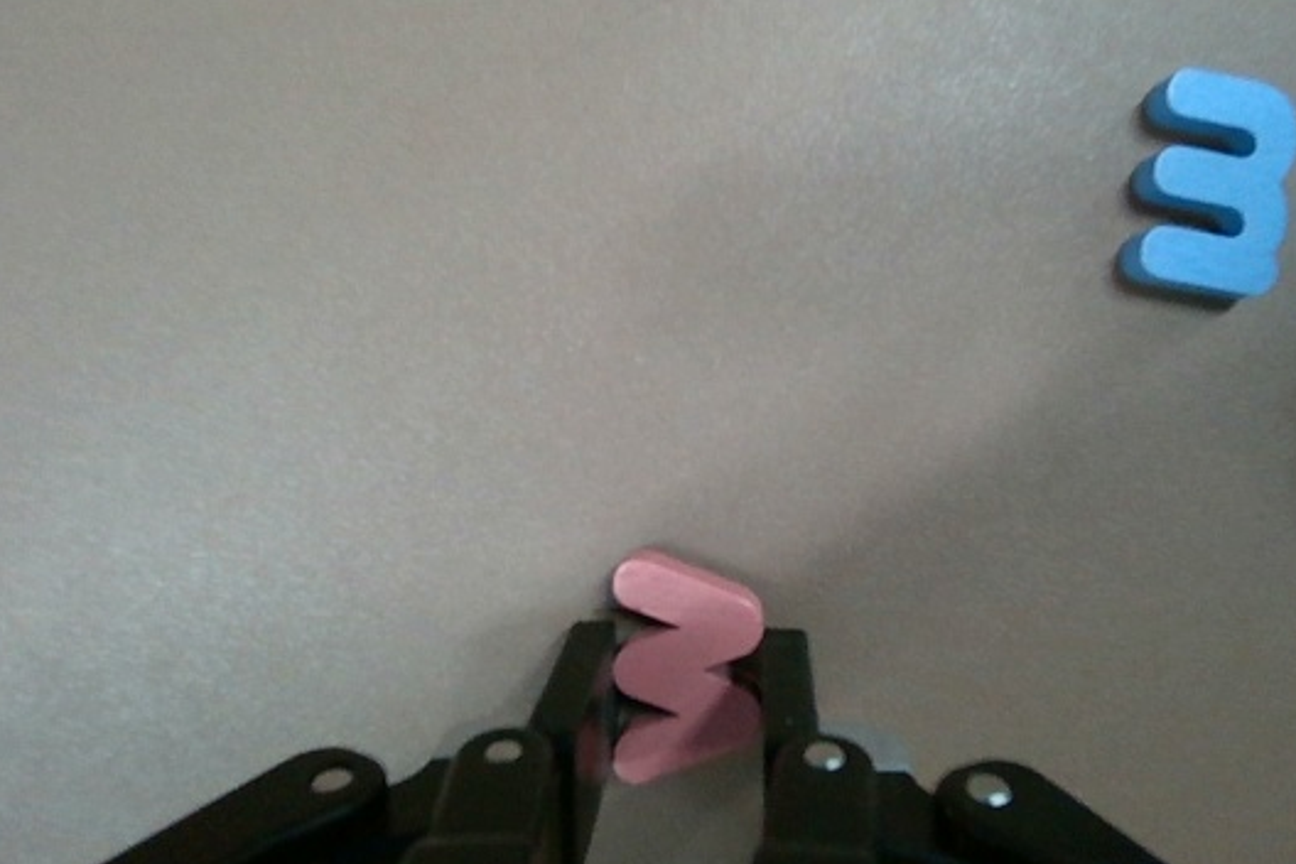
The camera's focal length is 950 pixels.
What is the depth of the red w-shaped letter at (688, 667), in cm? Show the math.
Physical size ≈ 3.3 cm
Edge pixels: (688, 565), (688, 767)
Size in the image = 767 - 565 = 202 px
Depth = focal length * physical size / size in the image = 950 * 3.3 / 202 = 15.5 cm
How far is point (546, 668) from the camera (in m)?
0.159
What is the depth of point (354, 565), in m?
0.158
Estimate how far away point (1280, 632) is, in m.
0.166
